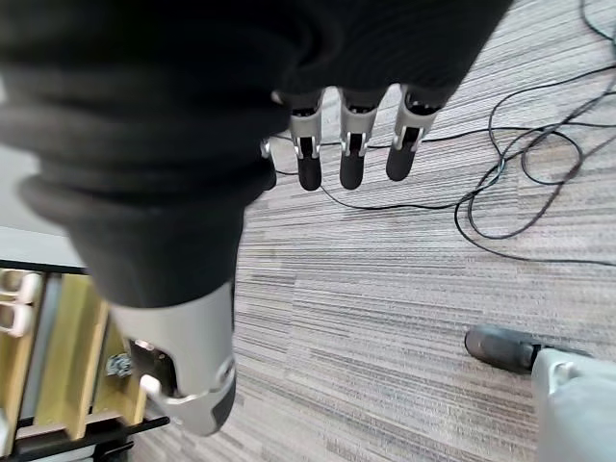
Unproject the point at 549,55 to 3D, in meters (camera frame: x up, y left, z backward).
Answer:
(0.362, -0.487, -0.573)

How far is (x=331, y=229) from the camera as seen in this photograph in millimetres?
832

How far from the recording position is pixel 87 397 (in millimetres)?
987

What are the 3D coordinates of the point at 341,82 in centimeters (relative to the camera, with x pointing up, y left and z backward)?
(3.7, -1.1, -7.0)

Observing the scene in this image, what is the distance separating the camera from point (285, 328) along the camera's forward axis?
87.4 centimetres

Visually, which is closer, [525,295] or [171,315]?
[171,315]

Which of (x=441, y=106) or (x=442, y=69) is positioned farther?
(x=441, y=106)

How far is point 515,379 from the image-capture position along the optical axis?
0.527 m

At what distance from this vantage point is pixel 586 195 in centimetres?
50.8

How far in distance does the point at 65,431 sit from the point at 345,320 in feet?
3.322

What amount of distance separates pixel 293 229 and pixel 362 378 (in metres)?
0.448

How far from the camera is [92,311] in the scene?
3.435ft

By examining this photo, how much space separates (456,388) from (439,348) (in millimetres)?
74

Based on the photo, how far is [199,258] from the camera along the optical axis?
58 millimetres

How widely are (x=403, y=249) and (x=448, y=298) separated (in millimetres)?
139

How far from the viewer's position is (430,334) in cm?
62.7

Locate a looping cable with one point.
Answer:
(520, 183)

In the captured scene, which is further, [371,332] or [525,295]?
[371,332]
